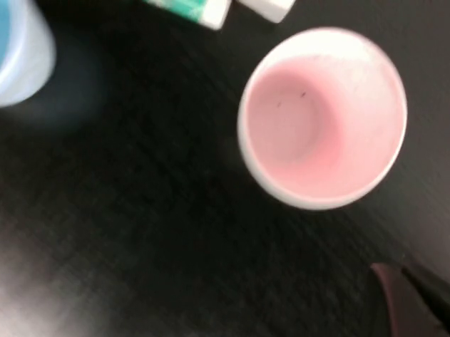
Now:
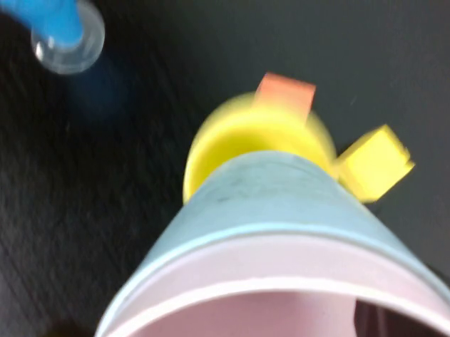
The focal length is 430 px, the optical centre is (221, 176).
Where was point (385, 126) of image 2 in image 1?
out of view
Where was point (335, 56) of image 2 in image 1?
out of view
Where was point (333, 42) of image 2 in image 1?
out of view
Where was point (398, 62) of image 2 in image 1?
out of view
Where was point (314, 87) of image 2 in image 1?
out of view
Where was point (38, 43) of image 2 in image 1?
out of view
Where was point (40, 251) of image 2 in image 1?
out of view
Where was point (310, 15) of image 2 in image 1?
out of view
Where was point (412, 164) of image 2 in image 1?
out of view
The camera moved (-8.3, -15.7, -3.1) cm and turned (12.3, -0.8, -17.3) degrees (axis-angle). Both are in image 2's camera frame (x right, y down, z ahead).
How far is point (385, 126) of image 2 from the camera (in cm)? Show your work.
Same point in image 1: out of view, so can't triangulate
Depth by eye: about 33.5 cm
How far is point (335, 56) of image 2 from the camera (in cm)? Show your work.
Same point in image 1: out of view, so can't triangulate
Depth by eye: about 33.6 cm
